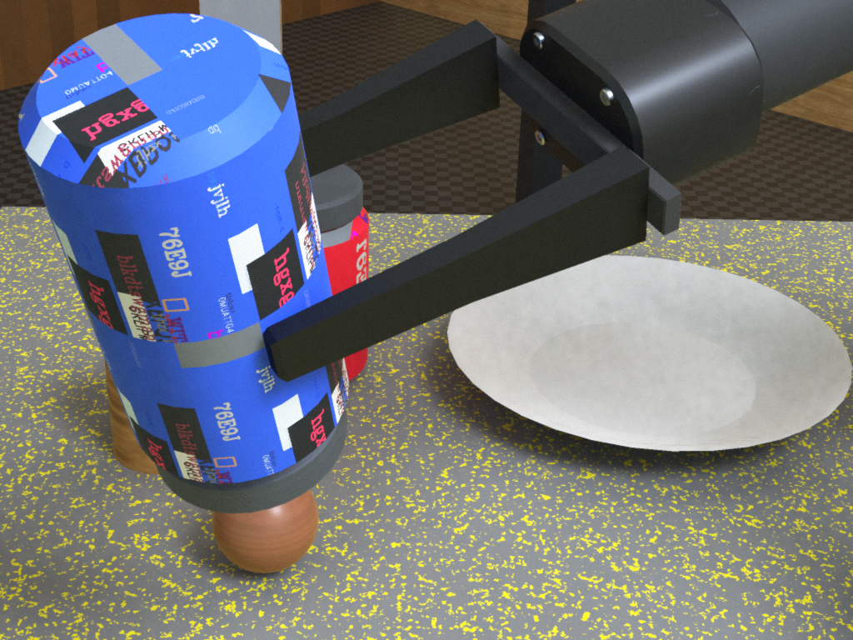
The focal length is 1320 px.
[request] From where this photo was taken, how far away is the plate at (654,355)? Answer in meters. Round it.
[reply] Roughly 0.70 m.
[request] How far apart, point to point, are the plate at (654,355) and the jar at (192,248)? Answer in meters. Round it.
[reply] Roughly 0.43 m.
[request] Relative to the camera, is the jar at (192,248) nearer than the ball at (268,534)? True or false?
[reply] True.
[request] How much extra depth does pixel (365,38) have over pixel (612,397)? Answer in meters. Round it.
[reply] Roughly 3.25 m.
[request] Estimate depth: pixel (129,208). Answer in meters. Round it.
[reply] Roughly 0.29 m.
